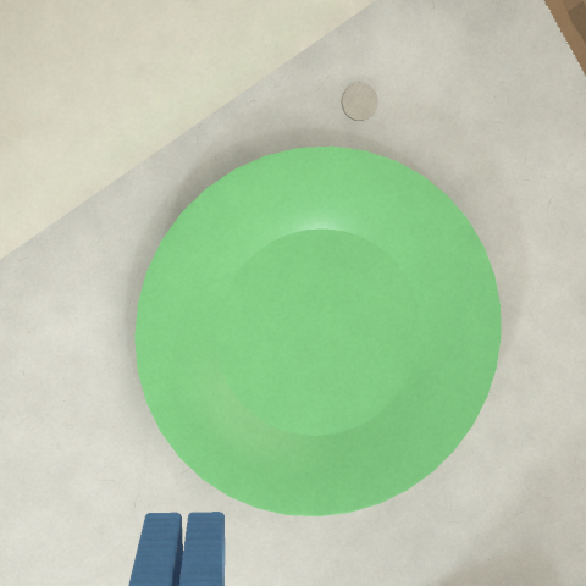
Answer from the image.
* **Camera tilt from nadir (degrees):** 13°
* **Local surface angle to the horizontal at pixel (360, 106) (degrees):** 0°
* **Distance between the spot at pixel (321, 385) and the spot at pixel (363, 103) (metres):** 0.195 m
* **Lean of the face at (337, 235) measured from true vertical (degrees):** 88°
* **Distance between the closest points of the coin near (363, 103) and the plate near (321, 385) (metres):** 0.026 m
